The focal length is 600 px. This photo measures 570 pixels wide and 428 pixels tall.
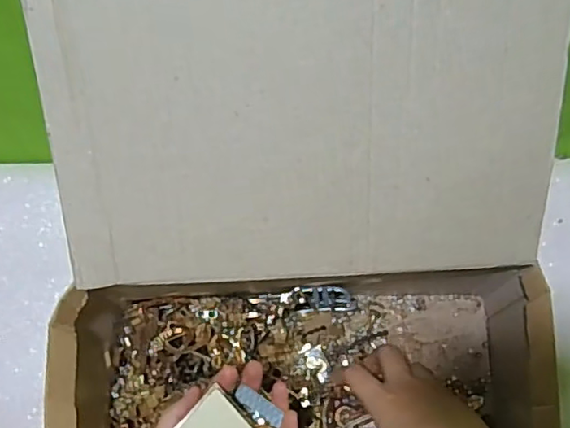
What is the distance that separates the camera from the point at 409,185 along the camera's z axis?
397mm

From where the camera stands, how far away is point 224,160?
39.5 centimetres

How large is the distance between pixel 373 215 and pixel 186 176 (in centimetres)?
12.4

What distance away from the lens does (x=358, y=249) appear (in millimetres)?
408

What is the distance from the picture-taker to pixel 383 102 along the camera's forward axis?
386mm

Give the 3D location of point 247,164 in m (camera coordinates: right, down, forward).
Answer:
(-0.023, -0.028, 0.396)

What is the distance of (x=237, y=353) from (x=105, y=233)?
140 mm

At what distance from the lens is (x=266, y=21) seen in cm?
37.3

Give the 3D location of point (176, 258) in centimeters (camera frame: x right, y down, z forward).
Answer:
(-7.3, 3.3, 40.9)

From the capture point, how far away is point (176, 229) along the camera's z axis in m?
0.406

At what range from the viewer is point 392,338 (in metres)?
0.497

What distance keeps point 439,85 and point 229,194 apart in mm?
147

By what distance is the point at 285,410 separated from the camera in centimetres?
37.9

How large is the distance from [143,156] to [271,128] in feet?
0.270

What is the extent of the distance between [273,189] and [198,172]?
4.9cm

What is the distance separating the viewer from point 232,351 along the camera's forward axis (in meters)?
0.466

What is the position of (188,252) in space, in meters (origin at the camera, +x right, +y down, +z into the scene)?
(-0.064, 0.029, 0.408)
